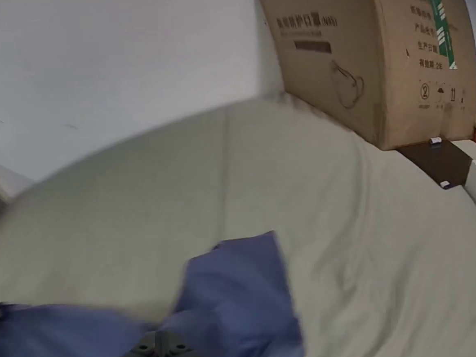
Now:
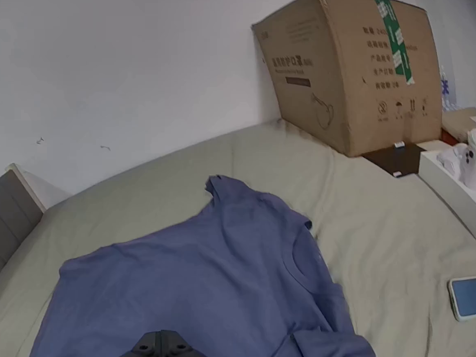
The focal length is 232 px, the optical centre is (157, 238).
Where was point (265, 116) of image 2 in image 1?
[265, 88]
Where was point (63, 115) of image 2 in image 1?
[22, 92]
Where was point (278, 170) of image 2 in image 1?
[290, 161]
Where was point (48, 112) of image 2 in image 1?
[5, 90]
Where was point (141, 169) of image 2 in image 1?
[112, 152]
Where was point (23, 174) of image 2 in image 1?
out of view
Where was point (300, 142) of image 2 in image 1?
[314, 122]
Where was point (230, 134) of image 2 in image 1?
[222, 108]
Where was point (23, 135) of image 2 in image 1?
out of view
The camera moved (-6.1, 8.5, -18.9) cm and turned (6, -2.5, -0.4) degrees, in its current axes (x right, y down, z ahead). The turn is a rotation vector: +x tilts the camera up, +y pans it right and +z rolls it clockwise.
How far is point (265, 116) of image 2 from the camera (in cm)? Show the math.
Same point in image 1: (265, 88)
Lens distortion: too large to triangulate
Depth by eye ~ 98.6 cm
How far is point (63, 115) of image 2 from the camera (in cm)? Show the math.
Same point in image 1: (22, 92)
Lens distortion: too large to triangulate
Depth by eye ~ 106.0 cm
